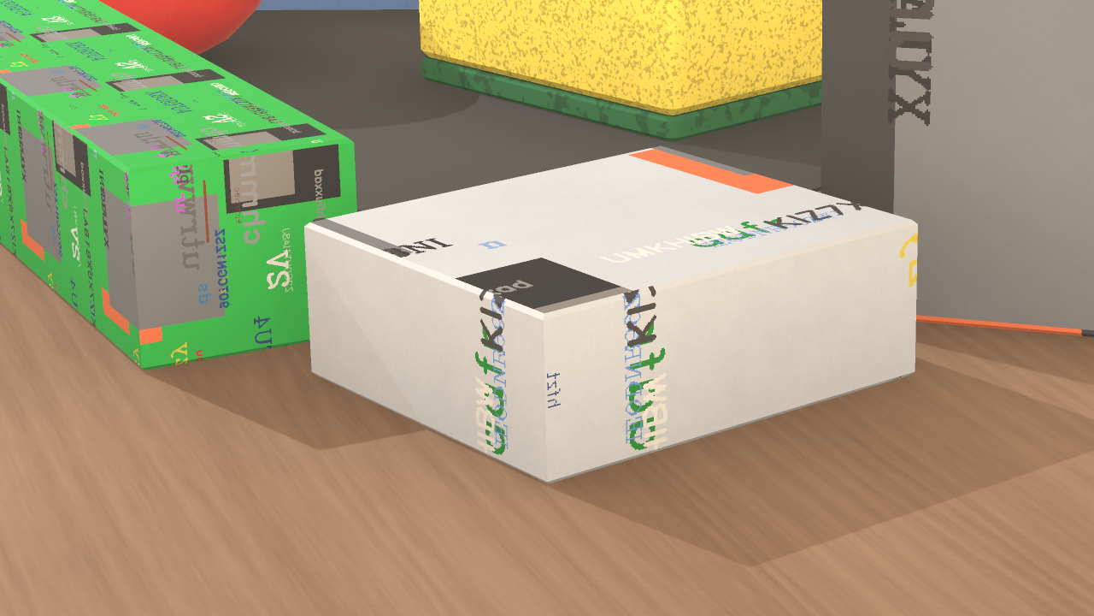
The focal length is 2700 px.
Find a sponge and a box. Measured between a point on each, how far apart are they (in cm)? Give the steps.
Sponge: at (632, 58), depth ~ 64.2 cm
Box: at (610, 306), depth ~ 43.3 cm
Offset across the image ~ 6.0 cm
Depth offset = 64.2 - 43.3 = 20.9 cm
Distance = sqrt(offset across the image**2 + depth offset**2) = sqrt(6.0**2 + 20.9**2) = 21.7 cm
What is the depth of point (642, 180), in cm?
50.1
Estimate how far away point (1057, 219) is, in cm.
49.1
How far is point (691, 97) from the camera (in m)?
0.639
